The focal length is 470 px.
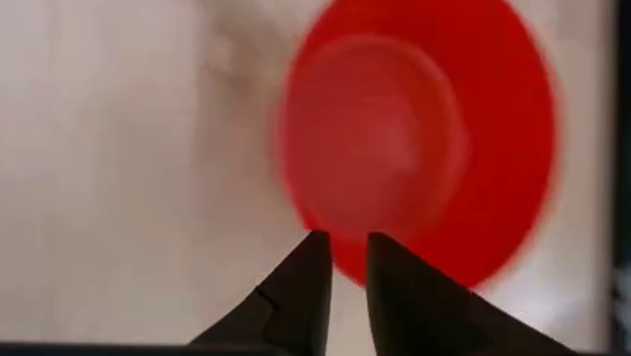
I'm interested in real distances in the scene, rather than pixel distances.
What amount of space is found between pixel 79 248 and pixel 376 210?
0.119 metres

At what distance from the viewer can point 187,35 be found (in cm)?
17.3

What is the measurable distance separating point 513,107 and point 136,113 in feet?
0.512

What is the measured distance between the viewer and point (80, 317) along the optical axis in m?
0.159

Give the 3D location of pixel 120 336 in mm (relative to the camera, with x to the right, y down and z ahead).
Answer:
(-69, 56, 165)

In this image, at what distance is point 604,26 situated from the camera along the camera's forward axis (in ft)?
0.945

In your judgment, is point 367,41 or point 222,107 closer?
point 222,107

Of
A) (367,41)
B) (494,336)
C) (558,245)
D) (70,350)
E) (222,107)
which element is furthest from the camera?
(558,245)

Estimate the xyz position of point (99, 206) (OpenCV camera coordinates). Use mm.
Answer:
(-75, 10, 161)

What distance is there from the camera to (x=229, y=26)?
0.591 ft

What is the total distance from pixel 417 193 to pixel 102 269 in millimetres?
134

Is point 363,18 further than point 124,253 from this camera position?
Yes

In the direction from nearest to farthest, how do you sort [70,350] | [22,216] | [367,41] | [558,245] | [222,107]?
1. [70,350]
2. [22,216]
3. [222,107]
4. [367,41]
5. [558,245]

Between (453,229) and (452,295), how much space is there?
0.137m

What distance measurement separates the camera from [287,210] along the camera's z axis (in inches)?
7.61

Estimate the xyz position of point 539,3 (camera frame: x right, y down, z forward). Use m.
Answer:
(0.124, -0.096, 0.260)

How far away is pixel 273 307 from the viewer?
68 millimetres

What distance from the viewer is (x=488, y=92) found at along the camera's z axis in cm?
21.0

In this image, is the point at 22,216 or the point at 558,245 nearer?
the point at 22,216

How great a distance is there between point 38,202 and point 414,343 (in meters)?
0.134

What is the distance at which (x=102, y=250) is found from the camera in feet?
0.529

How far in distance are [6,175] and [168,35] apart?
72 mm

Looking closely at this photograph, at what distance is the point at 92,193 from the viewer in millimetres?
159
